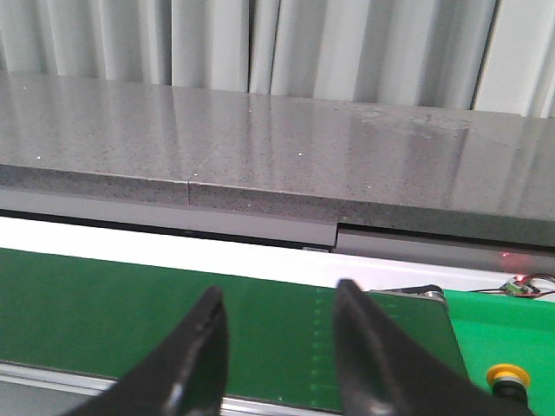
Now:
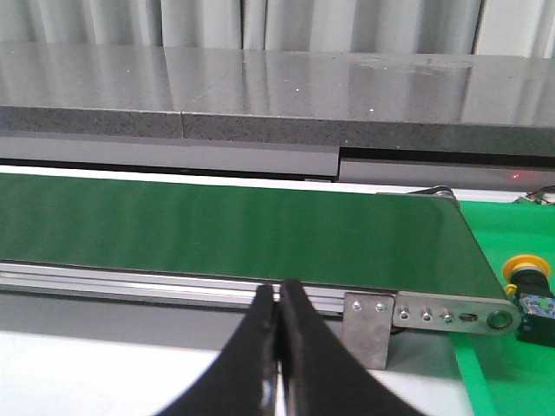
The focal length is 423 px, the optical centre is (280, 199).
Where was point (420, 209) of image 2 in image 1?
[410, 313]
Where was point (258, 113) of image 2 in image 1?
[262, 185]
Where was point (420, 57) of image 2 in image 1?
[420, 112]
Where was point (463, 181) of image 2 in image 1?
[455, 258]
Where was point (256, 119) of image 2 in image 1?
[259, 192]
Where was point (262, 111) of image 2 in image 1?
[265, 183]
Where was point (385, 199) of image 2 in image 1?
[378, 299]
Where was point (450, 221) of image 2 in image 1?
[437, 330]
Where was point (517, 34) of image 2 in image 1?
[515, 94]
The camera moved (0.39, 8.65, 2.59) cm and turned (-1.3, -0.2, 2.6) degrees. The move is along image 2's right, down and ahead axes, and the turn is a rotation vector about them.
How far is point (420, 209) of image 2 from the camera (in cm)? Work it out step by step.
In image 1: (410, 313)
Lens distortion: small
With the camera's turn undone = (410, 313) rotated by (1.3, 0.2, -2.6) degrees = (416, 297)
Disparity in y = 297 - 209 = 88 px
Pixels from centre = 297 - 199 = 98 px
Depth = (focal length * move down - pixels from centre * move ahead) / disparity = (423 * 8.65 - 98 * 2.59) / 88 = (3658.95 - 253.82) / 88 = 3405.13 / 88 = 38.7 cm
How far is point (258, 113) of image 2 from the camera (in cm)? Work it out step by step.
In image 1: (262, 185)
Lens distortion: small
With the camera's turn undone = (262, 185) rotated by (1.3, 0.2, -2.6) degrees = (263, 176)
Disparity in y = 176 - 113 = 63 px
Pixels from centre = 176 - 199 = -23 px
Depth = (focal length * move down - pixels from centre * move ahead) / disparity = (423 * 8.65 - (-23) * 2.59) / 63 = (3658.95 - (-59.57)) / 63 = 3718.52 / 63 = 59.0 cm
